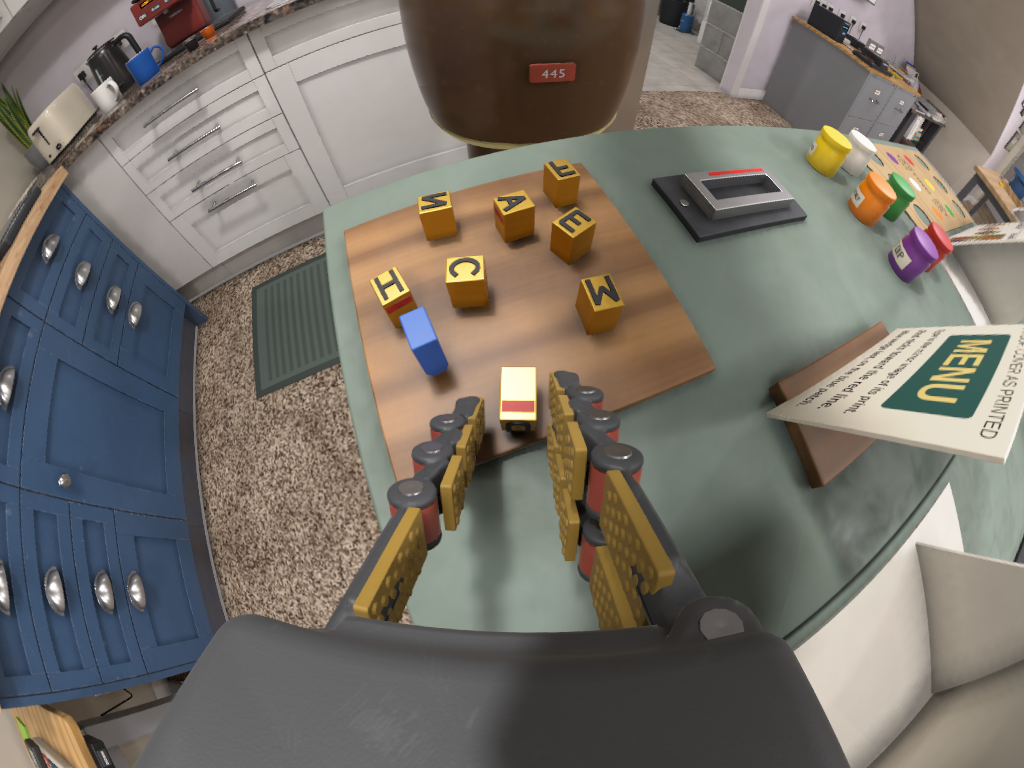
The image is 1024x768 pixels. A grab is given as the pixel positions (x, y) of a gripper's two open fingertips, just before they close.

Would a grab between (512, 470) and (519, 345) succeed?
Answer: Yes

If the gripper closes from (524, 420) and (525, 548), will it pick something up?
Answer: No

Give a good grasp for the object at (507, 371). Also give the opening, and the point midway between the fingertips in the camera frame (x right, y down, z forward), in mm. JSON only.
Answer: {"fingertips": [[480, 404], [554, 405]], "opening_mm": 40, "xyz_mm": [3, 11, 204]}

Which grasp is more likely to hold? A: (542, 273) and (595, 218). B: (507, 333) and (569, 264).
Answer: A

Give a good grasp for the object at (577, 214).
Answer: [[532, 259], [603, 228]]

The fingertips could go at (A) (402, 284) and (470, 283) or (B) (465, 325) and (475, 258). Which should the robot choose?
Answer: B

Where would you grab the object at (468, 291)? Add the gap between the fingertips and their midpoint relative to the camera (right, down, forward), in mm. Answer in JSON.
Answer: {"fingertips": [[433, 291], [505, 288]], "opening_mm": 44, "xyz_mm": [-26, -57, 228]}

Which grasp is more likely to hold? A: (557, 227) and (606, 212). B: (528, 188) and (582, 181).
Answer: B

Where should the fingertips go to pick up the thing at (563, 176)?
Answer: [[535, 197], [583, 184]]

